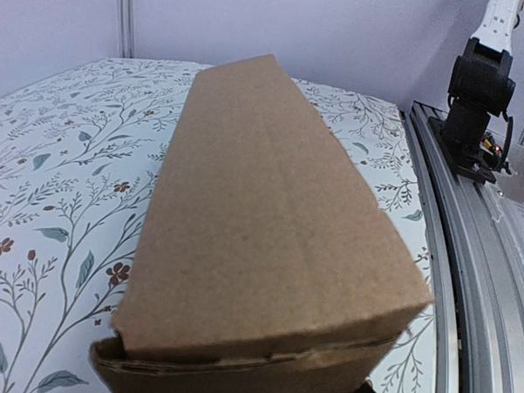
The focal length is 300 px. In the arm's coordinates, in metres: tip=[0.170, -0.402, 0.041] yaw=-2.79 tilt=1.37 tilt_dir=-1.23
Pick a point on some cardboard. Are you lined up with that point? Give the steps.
Cardboard: at (232, 329)
Going straight down, the gripper lands at: (238, 380)
Offset right in the picture: about -0.006 m
Offset up in the picture: about -0.016 m (as if seen from straight overhead; perspective puts the point's pixel above the landing spot)
Picture right, in the arm's axes = (cos(yaw), sin(yaw)) = (cos(-2.79), sin(-2.79)) = (-0.939, -0.344)
Picture up, in the arm's axes = (-sin(yaw), cos(yaw)) = (0.344, -0.939)
Move = offset right * picture right + offset up * picture up = -0.006 * (-0.939, -0.344) + (-0.016) * (0.344, -0.939) = (0.000, 0.017) m
New position = tip + move = (0.170, -0.402) + (0.000, 0.017) = (0.170, -0.385) m
Distance to move = sqrt(0.000^2 + 0.017^2) = 0.017 m
Lined up (within 0.02 m)? 0.017 < 0.02, so yes
